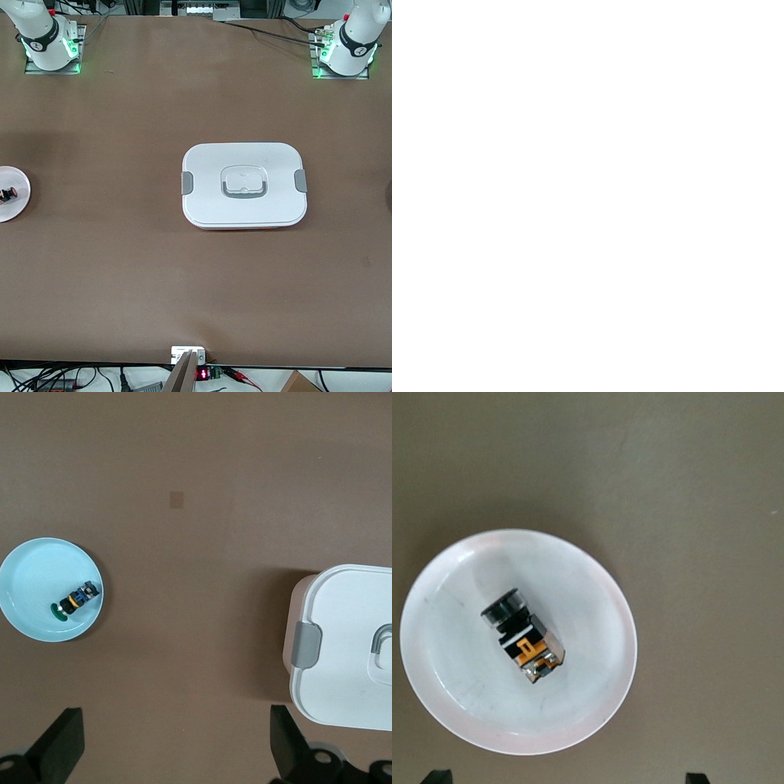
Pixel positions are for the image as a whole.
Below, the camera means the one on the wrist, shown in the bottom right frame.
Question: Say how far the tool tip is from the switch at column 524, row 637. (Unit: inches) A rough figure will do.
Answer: 6

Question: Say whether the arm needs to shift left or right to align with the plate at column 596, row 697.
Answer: right

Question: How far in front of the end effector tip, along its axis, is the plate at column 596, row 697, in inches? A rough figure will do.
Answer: 7

